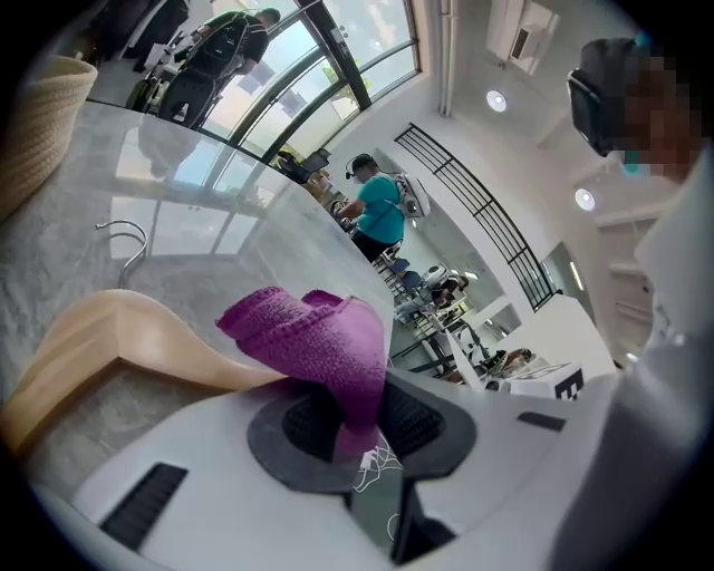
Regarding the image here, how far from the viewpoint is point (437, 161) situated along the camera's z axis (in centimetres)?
374.2

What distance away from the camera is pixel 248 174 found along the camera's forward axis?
33.7 cm

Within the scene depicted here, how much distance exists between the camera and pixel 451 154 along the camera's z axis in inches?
140.70

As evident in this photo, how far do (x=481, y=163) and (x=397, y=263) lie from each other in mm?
3763

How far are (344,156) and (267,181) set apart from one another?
4.406 metres

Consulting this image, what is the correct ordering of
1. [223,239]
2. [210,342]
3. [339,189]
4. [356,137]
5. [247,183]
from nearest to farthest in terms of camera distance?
[210,342], [223,239], [247,183], [356,137], [339,189]

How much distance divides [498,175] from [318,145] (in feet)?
15.681

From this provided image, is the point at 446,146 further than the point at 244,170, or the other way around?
the point at 446,146

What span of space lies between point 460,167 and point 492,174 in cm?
94.2

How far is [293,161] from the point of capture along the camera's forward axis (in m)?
2.688

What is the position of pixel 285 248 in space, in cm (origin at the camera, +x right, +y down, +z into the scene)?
(-12.5, -6.6, 28.2)

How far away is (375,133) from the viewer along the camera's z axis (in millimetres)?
3484

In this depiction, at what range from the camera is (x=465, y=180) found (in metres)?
3.609

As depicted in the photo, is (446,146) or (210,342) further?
(446,146)

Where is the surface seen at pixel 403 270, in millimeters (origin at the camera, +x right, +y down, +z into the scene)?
(1215, -384, 4222)

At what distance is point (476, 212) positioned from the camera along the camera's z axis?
11.989ft

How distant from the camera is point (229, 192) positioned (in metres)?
0.235
